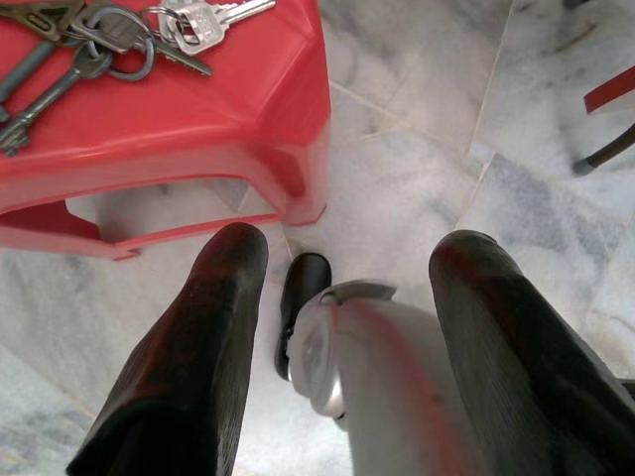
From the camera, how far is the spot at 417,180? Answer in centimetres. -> approx. 64.3 centimetres
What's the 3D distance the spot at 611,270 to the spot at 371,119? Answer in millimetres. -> approx. 479 millimetres
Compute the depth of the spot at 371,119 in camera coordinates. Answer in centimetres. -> approx. 63.4 centimetres
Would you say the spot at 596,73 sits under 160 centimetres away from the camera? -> yes
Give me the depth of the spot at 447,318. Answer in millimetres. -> approx. 96 millimetres
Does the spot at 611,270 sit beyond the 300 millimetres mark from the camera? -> yes
